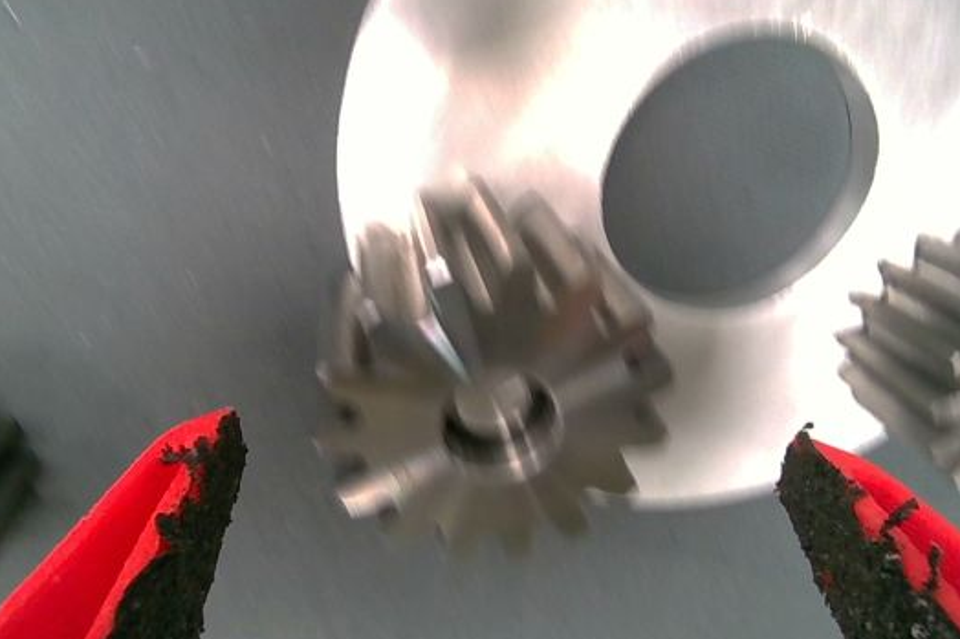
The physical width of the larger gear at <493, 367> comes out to 1.9 inches.
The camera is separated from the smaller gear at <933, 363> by 4.7 inches.
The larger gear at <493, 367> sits 3.8 inches from the camera.
